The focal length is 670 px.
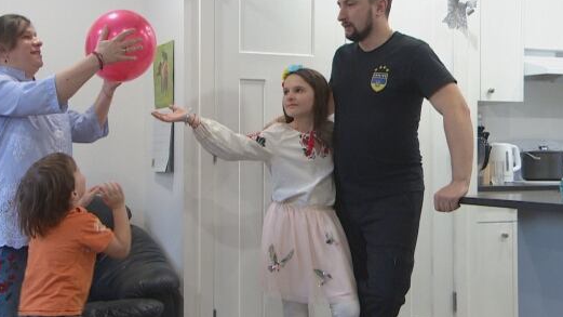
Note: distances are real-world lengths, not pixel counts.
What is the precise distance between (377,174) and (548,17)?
2310 millimetres

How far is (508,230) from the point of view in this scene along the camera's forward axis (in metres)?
3.60

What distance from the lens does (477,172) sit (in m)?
3.54

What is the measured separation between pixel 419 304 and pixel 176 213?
1.24 m

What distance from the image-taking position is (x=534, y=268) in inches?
74.5

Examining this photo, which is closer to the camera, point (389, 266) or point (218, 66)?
point (389, 266)

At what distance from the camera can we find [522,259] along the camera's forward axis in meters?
1.93

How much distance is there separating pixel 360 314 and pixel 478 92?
190cm

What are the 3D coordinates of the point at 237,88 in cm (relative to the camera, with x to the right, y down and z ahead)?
(-20, -31, 293)

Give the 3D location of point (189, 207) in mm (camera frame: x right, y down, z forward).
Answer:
(-394, 209, 2848)

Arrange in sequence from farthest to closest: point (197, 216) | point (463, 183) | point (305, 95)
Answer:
point (197, 216)
point (305, 95)
point (463, 183)

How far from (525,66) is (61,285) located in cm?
297

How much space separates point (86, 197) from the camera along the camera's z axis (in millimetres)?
2052

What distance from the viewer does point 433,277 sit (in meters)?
3.25

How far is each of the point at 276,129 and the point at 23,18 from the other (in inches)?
38.0

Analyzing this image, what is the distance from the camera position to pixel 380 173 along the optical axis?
7.20 feet

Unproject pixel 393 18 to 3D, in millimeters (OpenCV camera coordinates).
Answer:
(531, -662, 3222)

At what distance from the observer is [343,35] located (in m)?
3.12

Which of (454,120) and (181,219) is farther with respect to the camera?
(181,219)

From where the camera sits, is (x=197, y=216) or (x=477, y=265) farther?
(x=477, y=265)

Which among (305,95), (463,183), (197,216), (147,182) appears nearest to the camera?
(463,183)

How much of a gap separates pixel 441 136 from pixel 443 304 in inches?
31.7

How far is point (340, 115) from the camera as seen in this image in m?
2.31
